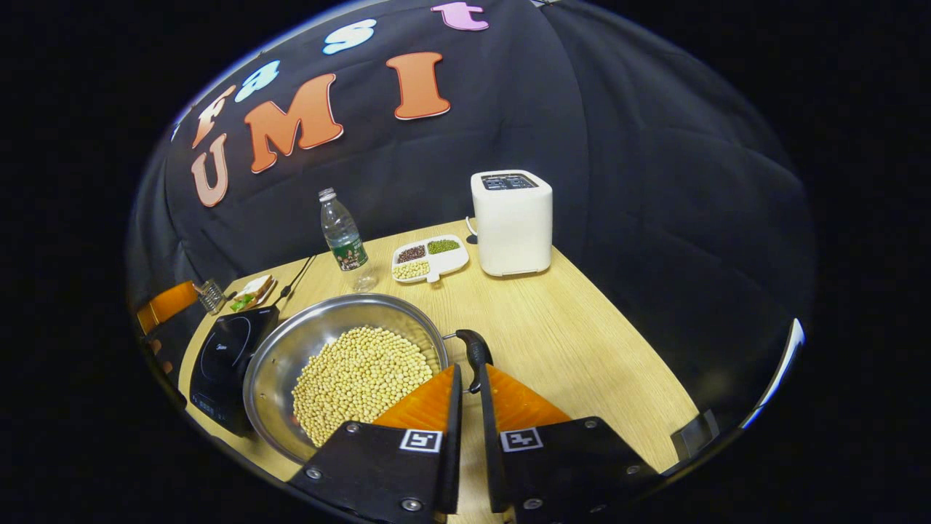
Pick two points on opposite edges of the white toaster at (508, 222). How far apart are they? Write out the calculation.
Physical span ≈ 11.9 cm
Endpoints: (476, 222), (552, 222)
Span in pixels = 552 - 476 = 76 px
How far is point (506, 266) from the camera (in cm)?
38.6
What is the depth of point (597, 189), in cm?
67.6
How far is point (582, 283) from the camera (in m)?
0.353
